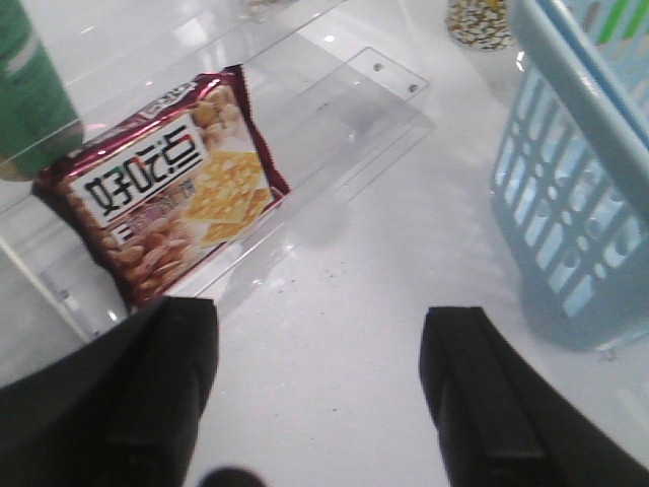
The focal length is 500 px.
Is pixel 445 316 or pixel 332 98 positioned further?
pixel 332 98

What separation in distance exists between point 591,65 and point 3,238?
1.413ft

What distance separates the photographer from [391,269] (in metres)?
0.39

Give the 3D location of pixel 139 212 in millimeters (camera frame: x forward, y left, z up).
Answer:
(314, 117, 5)

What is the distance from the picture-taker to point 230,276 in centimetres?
38.4

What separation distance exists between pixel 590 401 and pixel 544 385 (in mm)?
297

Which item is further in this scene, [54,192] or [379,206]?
[379,206]

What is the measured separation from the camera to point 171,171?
0.32m

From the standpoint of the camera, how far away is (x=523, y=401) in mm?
82

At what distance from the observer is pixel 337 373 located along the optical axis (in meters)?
0.34

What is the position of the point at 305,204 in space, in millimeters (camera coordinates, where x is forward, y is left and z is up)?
(423, 17, 14)

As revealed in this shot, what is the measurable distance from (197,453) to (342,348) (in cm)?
11.4

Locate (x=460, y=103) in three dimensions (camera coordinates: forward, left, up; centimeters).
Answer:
(48.9, -13.3, 11.5)

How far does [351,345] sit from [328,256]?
0.07 meters

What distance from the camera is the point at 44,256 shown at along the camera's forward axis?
399 millimetres

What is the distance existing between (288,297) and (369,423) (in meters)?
0.10

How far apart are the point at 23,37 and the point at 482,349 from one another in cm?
27.5

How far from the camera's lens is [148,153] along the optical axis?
303mm

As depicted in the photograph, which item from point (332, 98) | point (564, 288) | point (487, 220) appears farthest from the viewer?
point (332, 98)

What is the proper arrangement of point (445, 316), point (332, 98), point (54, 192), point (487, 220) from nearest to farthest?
1. point (445, 316)
2. point (54, 192)
3. point (487, 220)
4. point (332, 98)

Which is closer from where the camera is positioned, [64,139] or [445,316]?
[445,316]

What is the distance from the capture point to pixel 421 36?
548mm

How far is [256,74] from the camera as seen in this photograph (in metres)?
0.52
